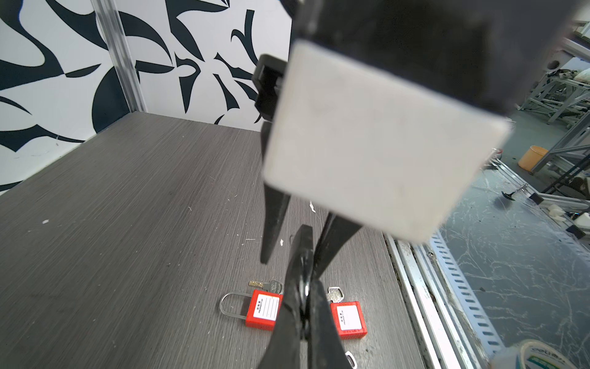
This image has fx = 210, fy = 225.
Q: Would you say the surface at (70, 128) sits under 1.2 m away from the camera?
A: Yep.
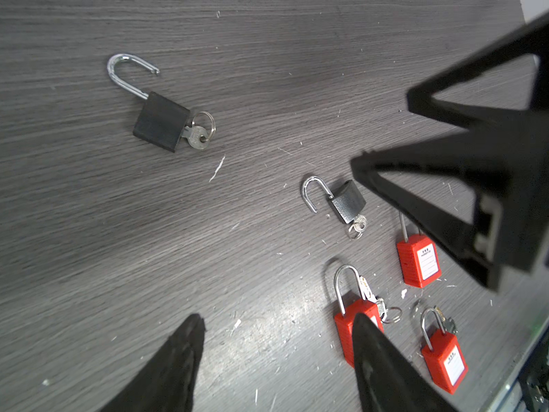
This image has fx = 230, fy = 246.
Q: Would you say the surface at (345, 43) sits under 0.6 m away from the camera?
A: Yep.
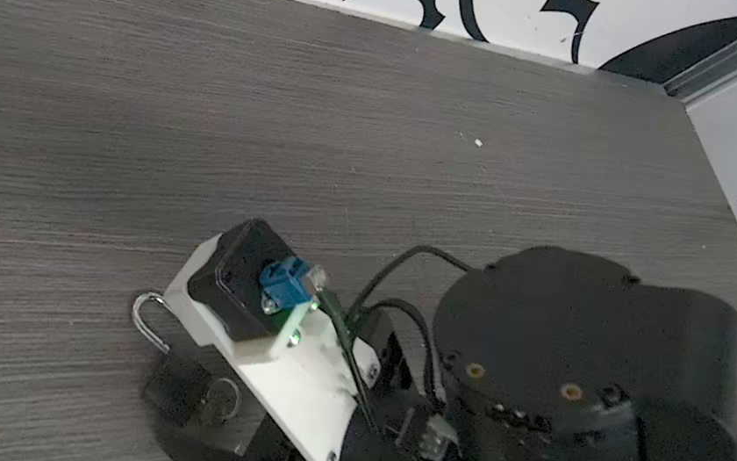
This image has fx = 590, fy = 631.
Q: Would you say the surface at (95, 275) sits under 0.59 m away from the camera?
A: Yep.
